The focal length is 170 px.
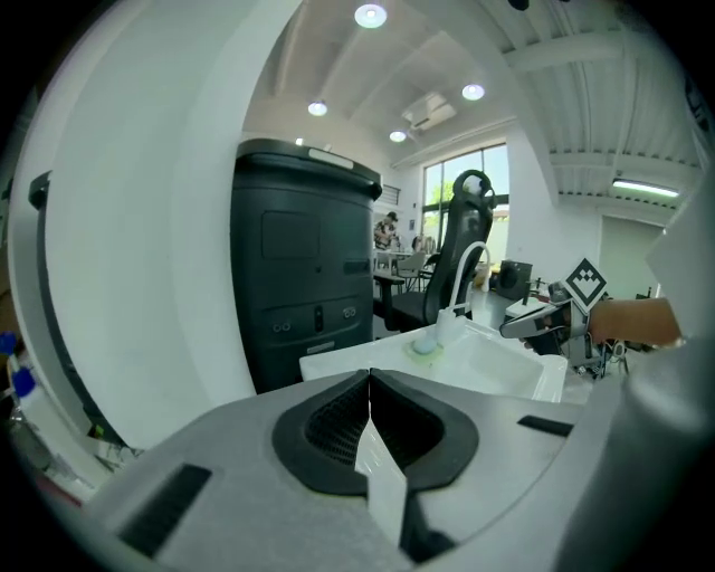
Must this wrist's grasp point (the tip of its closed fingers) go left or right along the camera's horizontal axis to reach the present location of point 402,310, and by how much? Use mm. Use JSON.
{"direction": "right", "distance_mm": 192}

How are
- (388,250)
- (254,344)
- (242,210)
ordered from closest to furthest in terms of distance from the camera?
(242,210) < (254,344) < (388,250)

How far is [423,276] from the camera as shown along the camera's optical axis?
2.603m

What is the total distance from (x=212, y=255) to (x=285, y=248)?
0.213m

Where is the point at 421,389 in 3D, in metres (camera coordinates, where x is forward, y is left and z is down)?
(0.077, -0.030, 0.053)

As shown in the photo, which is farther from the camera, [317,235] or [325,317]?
[325,317]

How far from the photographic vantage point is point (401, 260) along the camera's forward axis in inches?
90.78

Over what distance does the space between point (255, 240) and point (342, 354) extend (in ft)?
1.203

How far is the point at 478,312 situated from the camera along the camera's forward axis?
2436 millimetres

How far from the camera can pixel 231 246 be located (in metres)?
0.350

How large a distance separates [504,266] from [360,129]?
6270mm

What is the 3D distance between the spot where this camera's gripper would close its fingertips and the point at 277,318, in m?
0.415

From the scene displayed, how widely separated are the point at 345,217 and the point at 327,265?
0.162 m

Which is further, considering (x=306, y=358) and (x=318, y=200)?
(x=318, y=200)

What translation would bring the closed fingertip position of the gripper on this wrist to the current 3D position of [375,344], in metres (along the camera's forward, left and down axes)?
(0.367, -0.030, 0.117)

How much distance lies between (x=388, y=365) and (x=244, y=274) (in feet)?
1.447

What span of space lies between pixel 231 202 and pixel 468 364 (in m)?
0.797

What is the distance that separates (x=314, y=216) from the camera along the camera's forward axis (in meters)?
0.442

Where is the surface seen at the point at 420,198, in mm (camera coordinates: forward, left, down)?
(5905, -2226, -3416)

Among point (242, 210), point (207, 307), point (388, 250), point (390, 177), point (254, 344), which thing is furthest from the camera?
point (390, 177)

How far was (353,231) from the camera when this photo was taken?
0.537 metres

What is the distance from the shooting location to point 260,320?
1.364 ft

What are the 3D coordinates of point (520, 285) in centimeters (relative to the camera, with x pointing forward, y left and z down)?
(278.2, -328.7, -2.3)

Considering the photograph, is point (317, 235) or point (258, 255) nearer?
point (258, 255)

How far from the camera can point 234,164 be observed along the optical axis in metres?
0.251

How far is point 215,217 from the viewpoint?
0.207m

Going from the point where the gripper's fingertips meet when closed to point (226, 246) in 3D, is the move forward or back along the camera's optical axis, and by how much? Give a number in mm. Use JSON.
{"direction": "forward", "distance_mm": 163}
